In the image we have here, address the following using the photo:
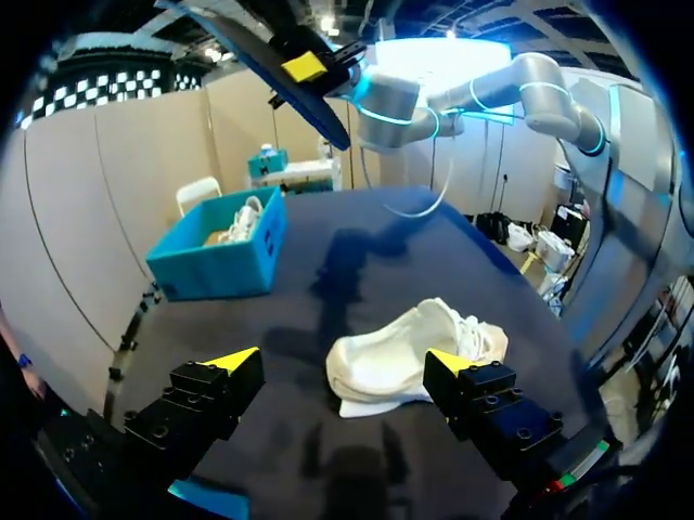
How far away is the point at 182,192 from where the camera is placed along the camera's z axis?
5.501 feet

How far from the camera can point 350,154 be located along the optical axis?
2078mm

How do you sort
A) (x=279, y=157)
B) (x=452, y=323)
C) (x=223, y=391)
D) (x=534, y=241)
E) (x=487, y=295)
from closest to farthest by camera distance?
(x=223, y=391) → (x=452, y=323) → (x=487, y=295) → (x=279, y=157) → (x=534, y=241)

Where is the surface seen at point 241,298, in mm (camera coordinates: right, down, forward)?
(-233, 74, 478)

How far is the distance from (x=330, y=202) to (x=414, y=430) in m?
0.839

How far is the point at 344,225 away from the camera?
2.405 feet

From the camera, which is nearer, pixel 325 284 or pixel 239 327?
pixel 239 327

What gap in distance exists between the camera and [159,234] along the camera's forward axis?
177.6 cm

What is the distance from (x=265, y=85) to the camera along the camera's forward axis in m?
1.717

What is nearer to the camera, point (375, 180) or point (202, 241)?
point (202, 241)

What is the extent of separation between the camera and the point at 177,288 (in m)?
0.448

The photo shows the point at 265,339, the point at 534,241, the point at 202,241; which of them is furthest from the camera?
the point at 534,241

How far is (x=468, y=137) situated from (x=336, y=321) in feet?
7.706

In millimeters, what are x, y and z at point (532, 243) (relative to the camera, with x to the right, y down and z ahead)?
(2063, -245, 1874)

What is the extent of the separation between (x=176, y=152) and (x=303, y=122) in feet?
4.579

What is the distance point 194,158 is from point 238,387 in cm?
279.1

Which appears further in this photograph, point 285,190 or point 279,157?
point 285,190

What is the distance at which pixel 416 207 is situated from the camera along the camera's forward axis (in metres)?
0.839

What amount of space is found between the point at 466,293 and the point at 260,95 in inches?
100.06

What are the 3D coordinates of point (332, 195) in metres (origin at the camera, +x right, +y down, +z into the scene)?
(-0.053, -0.310, 0.983)

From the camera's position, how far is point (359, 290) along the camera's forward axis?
0.482 m

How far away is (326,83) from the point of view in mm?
206

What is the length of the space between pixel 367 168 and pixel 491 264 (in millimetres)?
1897
